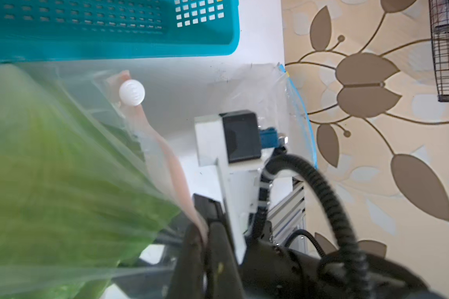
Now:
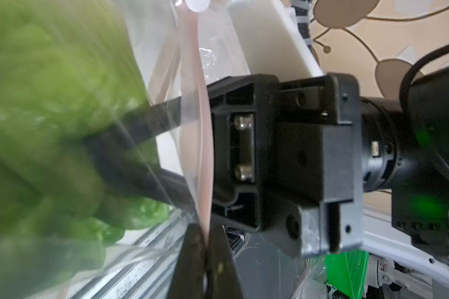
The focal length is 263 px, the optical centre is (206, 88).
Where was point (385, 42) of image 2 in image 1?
[401, 138]
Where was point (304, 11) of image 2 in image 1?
moved
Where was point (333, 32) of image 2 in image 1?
[353, 119]
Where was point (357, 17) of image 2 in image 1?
[377, 111]
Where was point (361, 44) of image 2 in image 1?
[379, 135]
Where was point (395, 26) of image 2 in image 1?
[411, 127]
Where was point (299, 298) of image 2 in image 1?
out of view
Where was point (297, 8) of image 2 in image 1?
moved
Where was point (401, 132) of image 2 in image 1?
moved
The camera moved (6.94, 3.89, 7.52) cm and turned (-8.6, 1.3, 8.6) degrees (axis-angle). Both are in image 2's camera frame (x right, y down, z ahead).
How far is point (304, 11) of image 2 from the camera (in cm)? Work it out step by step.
Match in image 1: it moved, so can't triangulate
Depth: about 15.8 cm
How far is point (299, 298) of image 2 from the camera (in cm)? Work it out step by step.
Match in image 1: out of view, so can't triangulate
Depth: about 68.2 cm
